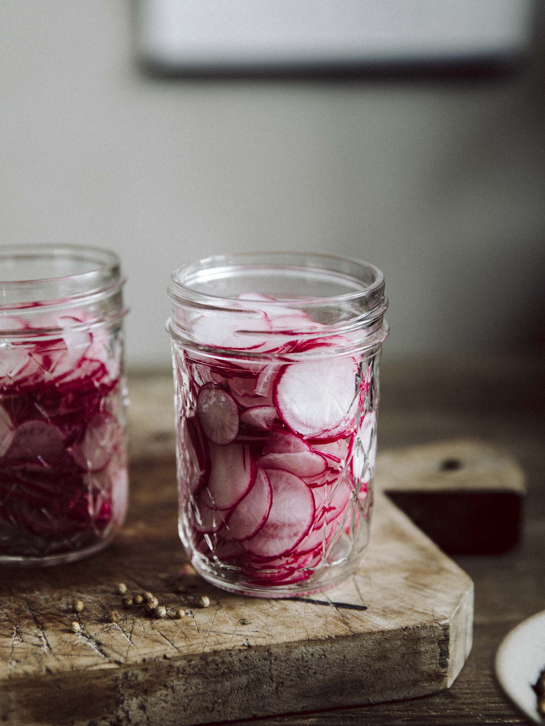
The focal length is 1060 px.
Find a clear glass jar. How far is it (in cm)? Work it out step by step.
Pixel: (274, 415)
Edge pixels: (274, 595), (278, 253)
Span in the image = sqrt((278 - 274)^2 + (595 - 253)^2) = 342 px
True span ≈ 11.0 cm
Distance from the camera = focal length * true span / span in the image = 1060 * 11.0 / 342 = 34.1 cm
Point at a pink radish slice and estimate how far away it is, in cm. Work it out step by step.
Pixel: (284, 516)
Edge pixels: (270, 556), (298, 477)
Span in the image = sqrt((298 - 270)^2 + (556 - 477)^2) = 84 px
True span ≈ 2.6 cm
Distance from the camera = focal length * true span / span in the image = 1060 * 2.6 / 84 = 32.8 cm
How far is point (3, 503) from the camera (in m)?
0.363
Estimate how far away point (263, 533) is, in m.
0.335
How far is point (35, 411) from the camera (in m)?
0.356
